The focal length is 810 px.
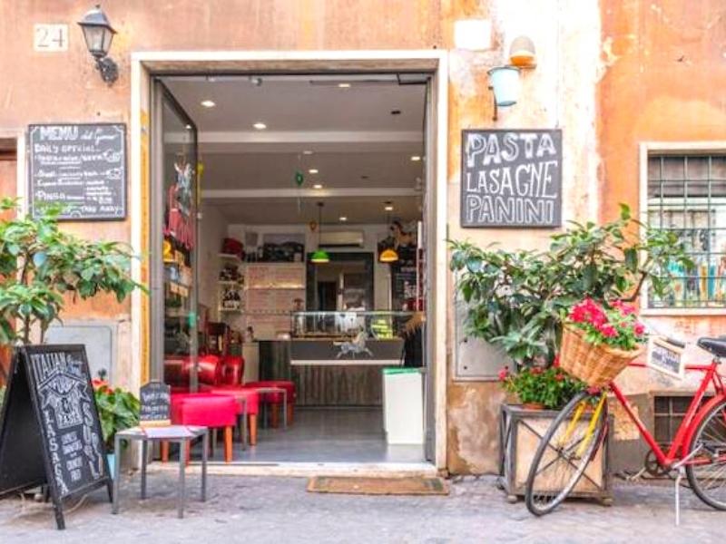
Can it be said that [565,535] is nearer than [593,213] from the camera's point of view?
Yes

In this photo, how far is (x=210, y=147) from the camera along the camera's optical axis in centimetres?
973

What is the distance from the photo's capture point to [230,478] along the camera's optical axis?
6.02 m

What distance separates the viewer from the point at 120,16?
242 inches

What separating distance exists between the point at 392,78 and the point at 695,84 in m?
2.30

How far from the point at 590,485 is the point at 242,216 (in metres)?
10.6

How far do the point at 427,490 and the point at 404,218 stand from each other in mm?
10061

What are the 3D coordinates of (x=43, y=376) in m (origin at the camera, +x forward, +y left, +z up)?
(4.77, 1.89, -0.62)

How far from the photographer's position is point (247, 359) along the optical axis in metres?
11.6

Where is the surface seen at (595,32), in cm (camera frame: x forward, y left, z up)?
(609, -176, 181)

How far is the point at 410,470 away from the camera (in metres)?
6.10

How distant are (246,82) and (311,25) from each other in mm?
1012

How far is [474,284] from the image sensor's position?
5.62 meters

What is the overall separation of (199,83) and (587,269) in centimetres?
374

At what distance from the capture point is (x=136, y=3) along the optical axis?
20.1ft

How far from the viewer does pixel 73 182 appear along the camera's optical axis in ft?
20.0

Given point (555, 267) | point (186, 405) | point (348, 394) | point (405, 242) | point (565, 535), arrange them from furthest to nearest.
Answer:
point (405, 242) → point (348, 394) → point (186, 405) → point (555, 267) → point (565, 535)

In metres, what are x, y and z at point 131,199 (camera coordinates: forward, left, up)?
(6.12, 1.76, 0.56)

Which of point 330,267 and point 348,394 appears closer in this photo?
point 348,394

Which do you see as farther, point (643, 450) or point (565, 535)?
point (643, 450)

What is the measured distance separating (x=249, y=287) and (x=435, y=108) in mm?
10436

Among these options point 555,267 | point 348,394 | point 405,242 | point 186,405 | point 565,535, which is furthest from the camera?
point 405,242

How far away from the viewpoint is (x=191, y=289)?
774 cm
